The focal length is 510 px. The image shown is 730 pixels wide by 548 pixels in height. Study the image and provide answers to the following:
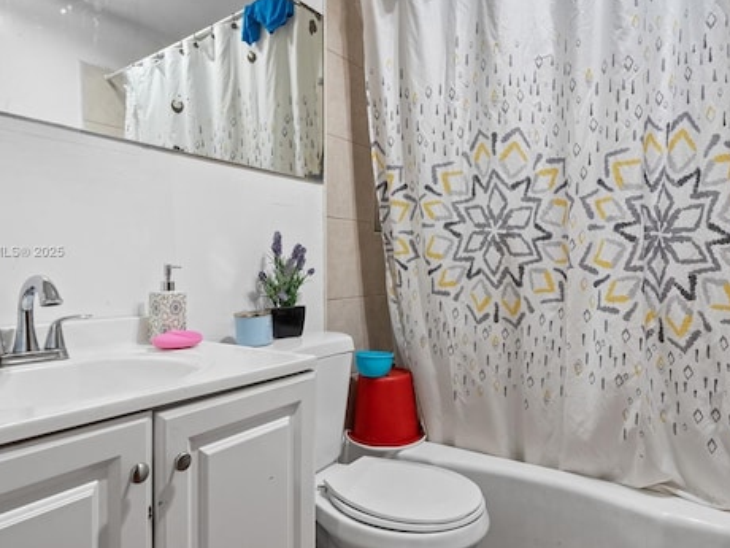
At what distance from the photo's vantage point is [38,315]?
1050mm

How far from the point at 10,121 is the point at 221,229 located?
22.2 inches

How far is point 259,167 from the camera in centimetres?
157

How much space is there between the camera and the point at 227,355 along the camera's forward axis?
1073 mm

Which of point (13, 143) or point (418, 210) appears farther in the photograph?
point (418, 210)

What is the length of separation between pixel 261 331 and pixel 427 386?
0.71 m

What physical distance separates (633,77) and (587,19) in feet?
0.73

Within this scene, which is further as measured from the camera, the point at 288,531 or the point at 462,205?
the point at 462,205

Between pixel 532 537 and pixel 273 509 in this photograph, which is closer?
pixel 273 509

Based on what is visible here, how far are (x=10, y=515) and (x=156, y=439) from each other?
0.19 meters

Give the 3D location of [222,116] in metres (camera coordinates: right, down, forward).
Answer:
(-0.41, -0.46, 1.46)

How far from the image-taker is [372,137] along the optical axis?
186 cm

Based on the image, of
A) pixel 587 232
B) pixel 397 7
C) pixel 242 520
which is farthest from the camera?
pixel 397 7

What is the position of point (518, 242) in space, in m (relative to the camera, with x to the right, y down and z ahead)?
(0.49, -0.10, 1.62)

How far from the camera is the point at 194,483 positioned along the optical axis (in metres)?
0.82

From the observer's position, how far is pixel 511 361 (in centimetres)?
169

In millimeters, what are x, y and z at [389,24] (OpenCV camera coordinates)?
(90, -914, 1812)

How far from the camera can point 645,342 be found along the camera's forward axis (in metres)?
1.46

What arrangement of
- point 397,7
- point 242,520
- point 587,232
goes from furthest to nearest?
point 397,7 > point 587,232 > point 242,520

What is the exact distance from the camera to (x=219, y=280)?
144 centimetres

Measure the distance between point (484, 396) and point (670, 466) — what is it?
0.56 meters

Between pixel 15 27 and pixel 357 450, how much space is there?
1471 millimetres

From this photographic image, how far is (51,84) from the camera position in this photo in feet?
3.48
